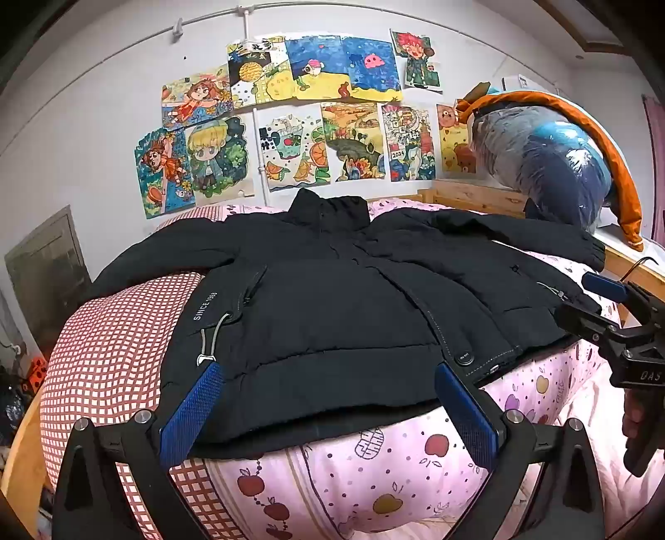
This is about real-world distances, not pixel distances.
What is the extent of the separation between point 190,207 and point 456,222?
3.162ft

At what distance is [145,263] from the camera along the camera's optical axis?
359 mm

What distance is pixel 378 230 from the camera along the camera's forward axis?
647 mm

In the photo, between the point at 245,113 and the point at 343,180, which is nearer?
the point at 245,113

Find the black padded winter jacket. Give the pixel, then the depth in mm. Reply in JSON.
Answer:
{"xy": [333, 298], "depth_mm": 199}

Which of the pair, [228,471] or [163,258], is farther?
[163,258]

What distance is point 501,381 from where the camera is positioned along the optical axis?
180mm

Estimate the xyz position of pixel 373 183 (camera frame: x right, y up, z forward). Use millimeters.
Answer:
(198, 465, 1056)

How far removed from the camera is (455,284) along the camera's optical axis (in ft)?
0.743

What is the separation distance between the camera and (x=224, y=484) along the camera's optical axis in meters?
0.128

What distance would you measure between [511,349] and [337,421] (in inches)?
5.53

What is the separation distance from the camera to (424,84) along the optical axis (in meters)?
0.884

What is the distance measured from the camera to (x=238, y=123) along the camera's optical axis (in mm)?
822

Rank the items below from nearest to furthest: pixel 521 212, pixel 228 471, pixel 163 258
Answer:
pixel 228 471
pixel 163 258
pixel 521 212

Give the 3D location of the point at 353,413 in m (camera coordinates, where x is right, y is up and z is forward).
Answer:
(0.015, -0.077, 0.145)

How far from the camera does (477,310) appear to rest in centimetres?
19.1

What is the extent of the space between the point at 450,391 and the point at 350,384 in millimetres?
68

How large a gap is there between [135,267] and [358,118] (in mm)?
1004
